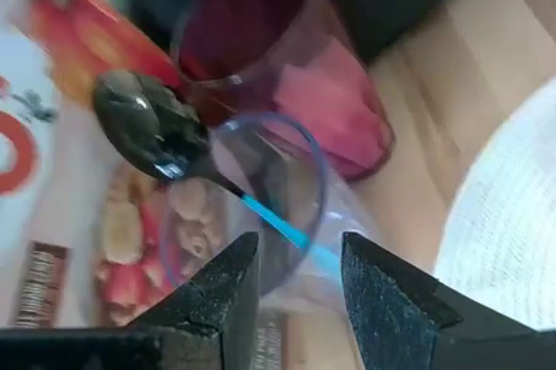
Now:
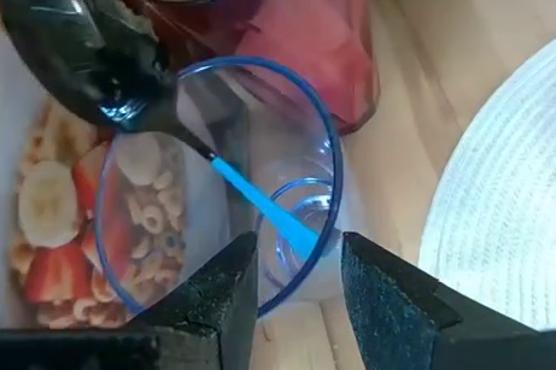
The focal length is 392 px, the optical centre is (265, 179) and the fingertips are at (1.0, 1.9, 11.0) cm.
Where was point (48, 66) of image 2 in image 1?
[121, 140]
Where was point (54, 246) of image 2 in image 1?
[124, 263]
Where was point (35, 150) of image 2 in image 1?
[114, 193]
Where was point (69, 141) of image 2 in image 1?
[136, 187]
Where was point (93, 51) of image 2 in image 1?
[151, 130]
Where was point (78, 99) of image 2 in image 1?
[141, 161]
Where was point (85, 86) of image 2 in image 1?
[145, 152]
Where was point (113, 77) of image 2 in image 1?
[165, 145]
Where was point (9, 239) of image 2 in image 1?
[94, 256]
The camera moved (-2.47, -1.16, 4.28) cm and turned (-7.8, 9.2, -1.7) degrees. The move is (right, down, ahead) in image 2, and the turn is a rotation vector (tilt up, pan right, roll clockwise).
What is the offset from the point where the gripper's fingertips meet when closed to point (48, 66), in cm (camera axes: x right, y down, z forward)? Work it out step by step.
Same point in image 1: (121, 140)
Lens distortion: small
Without the rotation = (121, 140) rotated by (7.8, -9.2, 1.7) degrees = (42, 74)
Shift in y = 74 - 66 = 8 px, too small to triangulate
Depth by eye ≈ 12.4 cm
Right of the camera = (x - centre x) · depth / focal length = (48 - 265) · 12.4 / 392 = -6.9 cm
Down from the camera = (y - centre y) · depth / focal length = (66 - 179) · 12.4 / 392 = -3.6 cm
Offset = (right, down, depth) - fingertips = (-6.9, -3.6, 12.4) - (1.0, 1.9, 11.0) = (-7.9, -5.5, 1.4) cm
Would closing now pinch that exact spot? no
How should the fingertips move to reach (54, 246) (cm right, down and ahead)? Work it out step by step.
Same point in image 1: (124, 263)
Lens distortion: small
Without the rotation = (124, 263) rotated by (7.8, -9.2, 1.7) degrees = (50, 207)
Shift in y = 207 - 246 = -39 px
Pixels from centre = 207 - 179 = 28 px
Depth = (focal length · move down - pixels from centre · move ahead) / shift = (392 · (-1.16) - 28 · 4.28) / (-39) = (-454.72 - 119.84) / (-39) = -574.56 / (-39) = 14.7 cm
Right of the camera = (x - centre x) · depth / focal length = (54 - 265) · 14.7 / 392 = -7.9 cm
Down from the camera = (y - centre y) · depth / focal length = (246 - 179) · 14.7 / 392 = 2.5 cm
Offset = (right, down, depth) - fingertips = (-7.9, 2.5, 14.7) - (1.0, 1.9, 11.0) = (-8.9, 0.6, 3.7) cm
Would closing now pinch that exact spot? no
